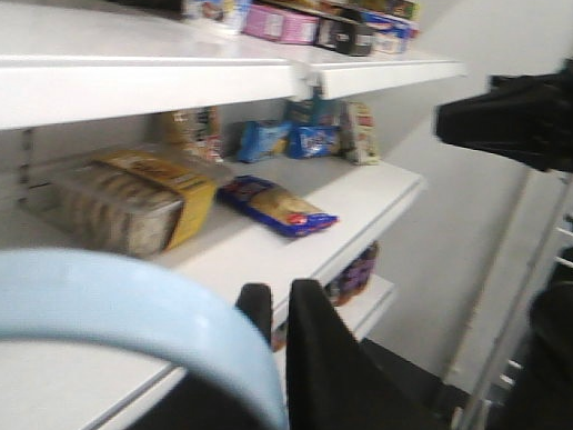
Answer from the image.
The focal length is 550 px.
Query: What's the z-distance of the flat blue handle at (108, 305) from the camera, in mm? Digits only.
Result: 77
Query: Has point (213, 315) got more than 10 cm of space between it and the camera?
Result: nope
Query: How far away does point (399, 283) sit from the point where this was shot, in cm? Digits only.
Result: 157.7
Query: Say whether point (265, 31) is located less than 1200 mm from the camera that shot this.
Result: yep
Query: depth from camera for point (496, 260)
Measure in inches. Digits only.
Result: 55.8
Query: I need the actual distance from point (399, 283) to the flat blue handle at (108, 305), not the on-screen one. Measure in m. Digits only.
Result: 1.550
